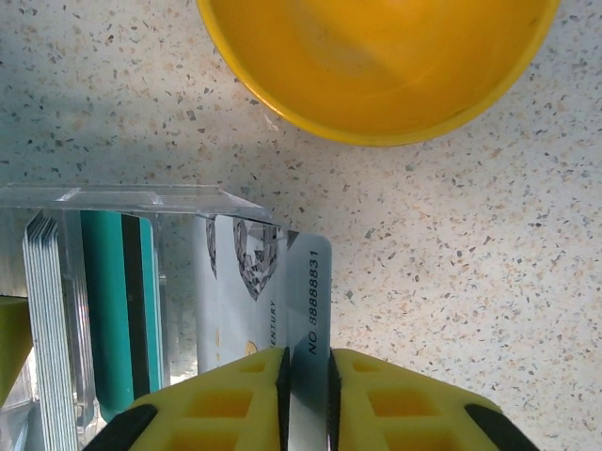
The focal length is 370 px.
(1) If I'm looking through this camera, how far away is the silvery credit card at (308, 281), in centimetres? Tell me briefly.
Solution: The distance from the camera to the silvery credit card at (308, 281) is 8.5cm.
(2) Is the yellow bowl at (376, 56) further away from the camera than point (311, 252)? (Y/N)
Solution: Y
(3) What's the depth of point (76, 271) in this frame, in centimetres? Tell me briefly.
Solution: Point (76, 271) has a depth from the camera of 12.8cm.
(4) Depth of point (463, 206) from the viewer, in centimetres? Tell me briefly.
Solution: Point (463, 206) lies at roughly 18.1cm from the camera.
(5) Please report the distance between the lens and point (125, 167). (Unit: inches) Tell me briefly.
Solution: From where the picture was taken, point (125, 167) is about 6.4in away.
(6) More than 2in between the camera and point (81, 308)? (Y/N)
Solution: Y
